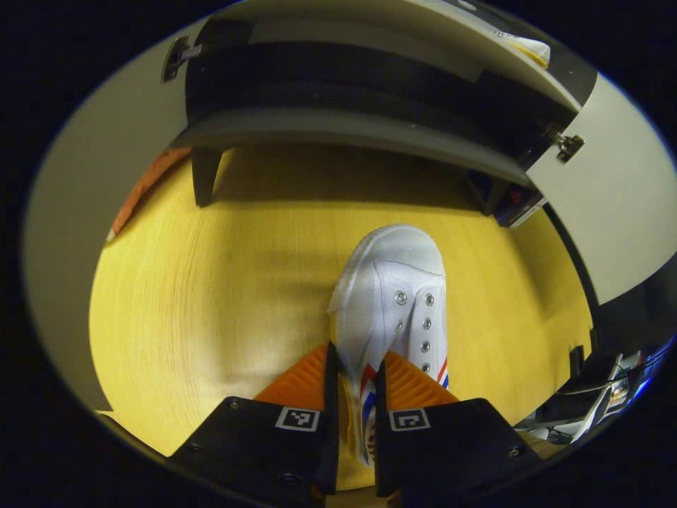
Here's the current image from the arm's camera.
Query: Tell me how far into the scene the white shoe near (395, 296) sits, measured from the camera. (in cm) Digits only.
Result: 13.6
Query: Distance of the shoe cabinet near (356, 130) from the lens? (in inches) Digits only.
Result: 7.2
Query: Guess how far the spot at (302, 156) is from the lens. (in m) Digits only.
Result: 0.337
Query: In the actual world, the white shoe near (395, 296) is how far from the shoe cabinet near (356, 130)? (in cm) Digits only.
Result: 17.0
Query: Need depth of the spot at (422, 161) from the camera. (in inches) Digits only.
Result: 15.7
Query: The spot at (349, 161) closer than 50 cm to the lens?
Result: yes
